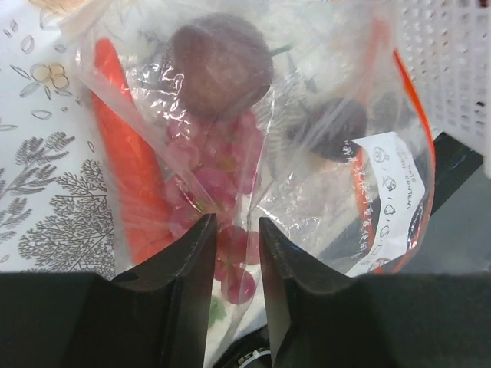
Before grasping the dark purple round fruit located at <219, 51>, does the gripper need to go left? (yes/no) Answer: Yes
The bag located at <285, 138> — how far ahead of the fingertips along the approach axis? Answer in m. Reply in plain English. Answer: The approach depth from the fingertips to the bag located at <285, 138> is about 0.117 m.
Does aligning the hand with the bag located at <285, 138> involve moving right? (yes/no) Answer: Yes
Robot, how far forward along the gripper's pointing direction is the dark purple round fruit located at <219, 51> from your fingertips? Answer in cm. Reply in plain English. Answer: The gripper's remaining advance to be level with the dark purple round fruit located at <219, 51> is 11.5 cm.
